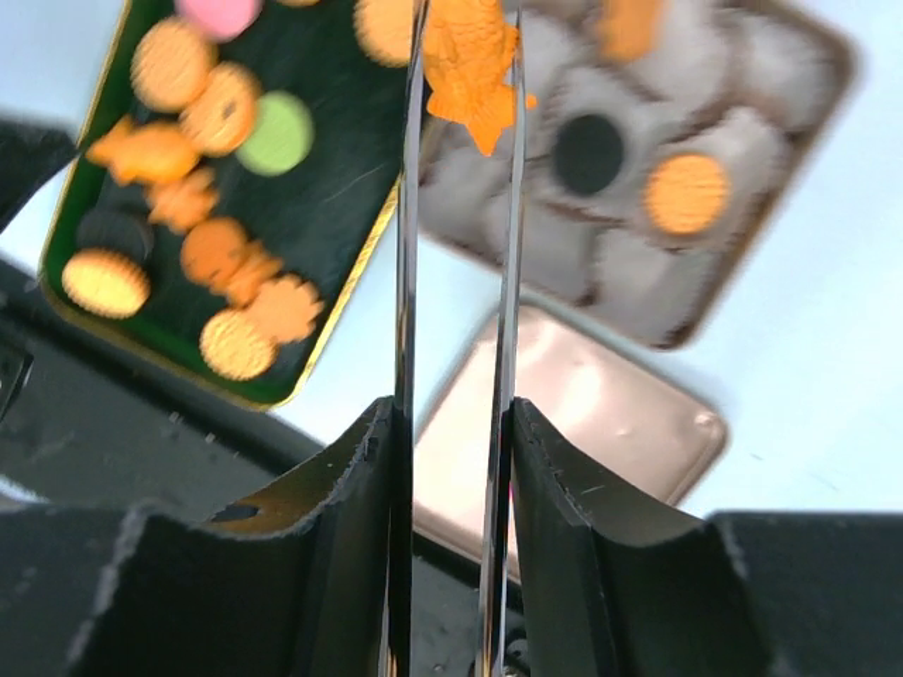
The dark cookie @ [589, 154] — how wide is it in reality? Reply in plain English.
Around 0.041 metres, I'd say.

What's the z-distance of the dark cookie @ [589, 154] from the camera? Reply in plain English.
Approximately 0.327 metres.

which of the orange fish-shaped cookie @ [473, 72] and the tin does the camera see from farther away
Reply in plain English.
The farther one is the tin.

